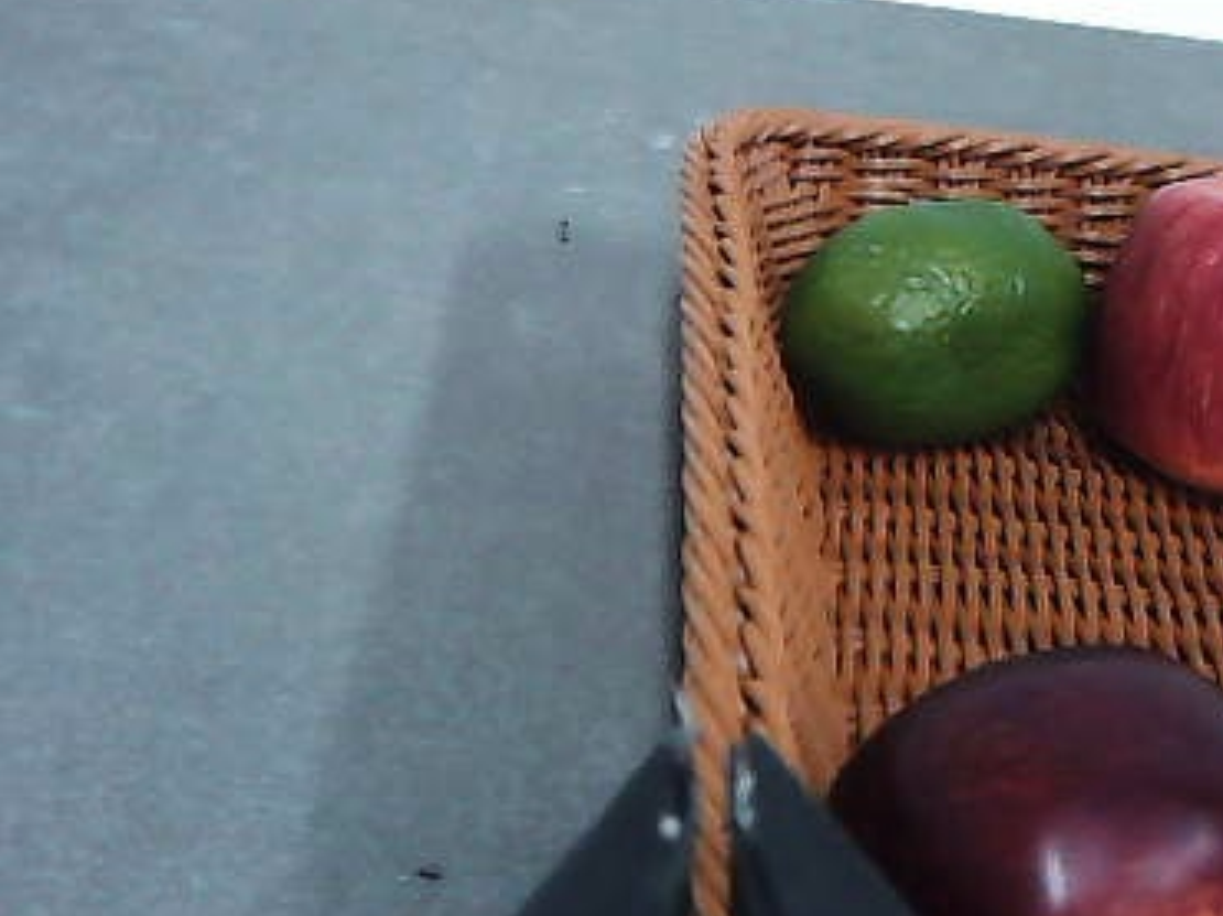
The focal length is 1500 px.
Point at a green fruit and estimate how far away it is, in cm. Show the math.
Location: (937, 312)
Opposite edges: (785, 322), (1085, 322)
Size in the image = 1085 - 785 = 300 px
Real size ~ 7.3 cm
Depth = focal length * real size / size in the image = 1500 * 7.3 / 300 = 36.5 cm
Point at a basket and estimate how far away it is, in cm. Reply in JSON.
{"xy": [851, 573], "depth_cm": 32.2}
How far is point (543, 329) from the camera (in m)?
0.415
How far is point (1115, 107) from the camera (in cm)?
63.4
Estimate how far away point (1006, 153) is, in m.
0.402
